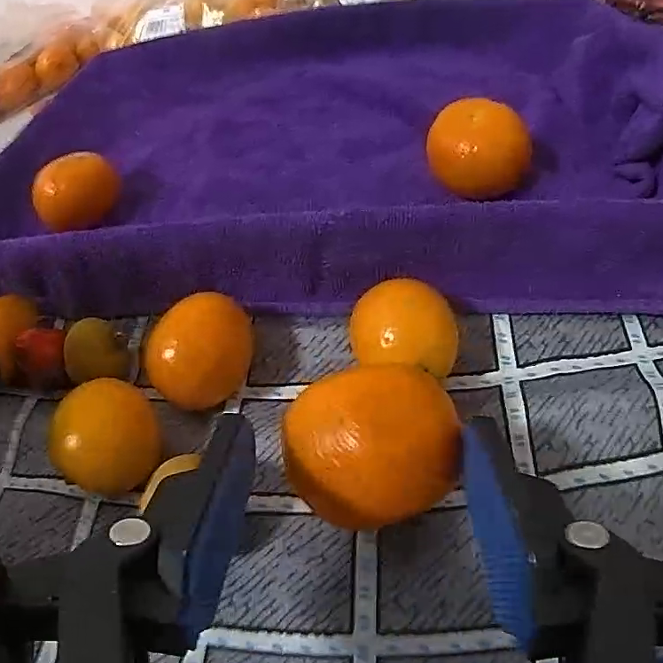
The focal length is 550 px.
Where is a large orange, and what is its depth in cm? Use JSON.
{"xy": [371, 447], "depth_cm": 10.2}
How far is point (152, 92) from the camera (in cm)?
31.4
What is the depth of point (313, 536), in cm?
13.2
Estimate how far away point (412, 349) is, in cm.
14.3
